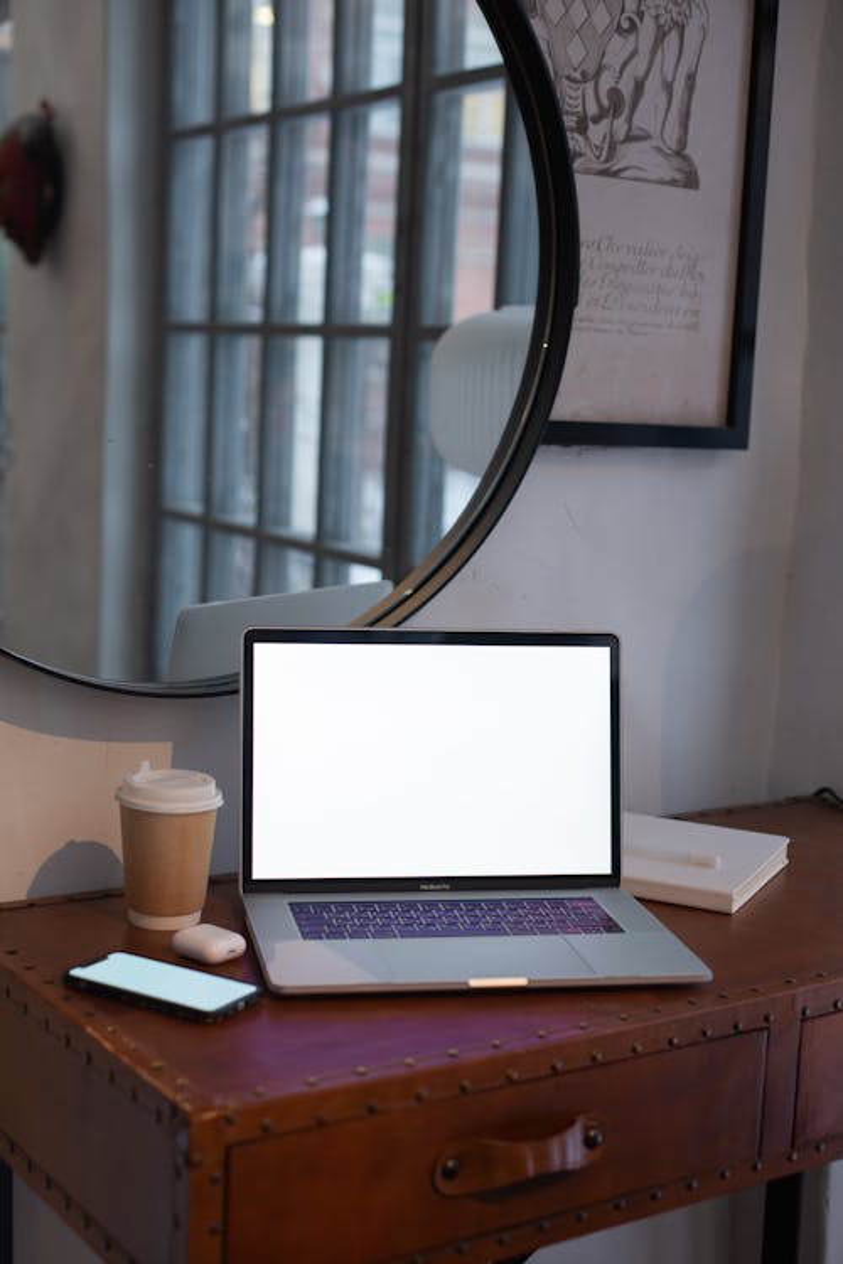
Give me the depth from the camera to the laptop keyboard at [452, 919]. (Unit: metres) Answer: 2.07 m
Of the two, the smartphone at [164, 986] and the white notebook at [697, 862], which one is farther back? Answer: The white notebook
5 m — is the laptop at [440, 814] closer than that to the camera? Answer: Yes
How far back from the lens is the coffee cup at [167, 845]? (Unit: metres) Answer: 2.02 m
